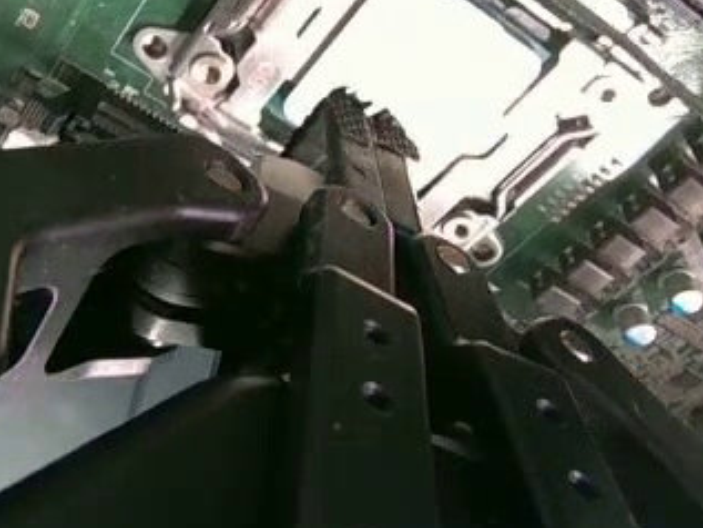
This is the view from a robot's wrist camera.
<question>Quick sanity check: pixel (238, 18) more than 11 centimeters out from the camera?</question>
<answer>Yep.</answer>
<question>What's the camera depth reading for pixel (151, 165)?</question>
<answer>10 centimeters.</answer>
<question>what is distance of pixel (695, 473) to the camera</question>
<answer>11 centimeters.</answer>
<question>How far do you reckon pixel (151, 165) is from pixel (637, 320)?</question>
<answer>16 centimeters.</answer>
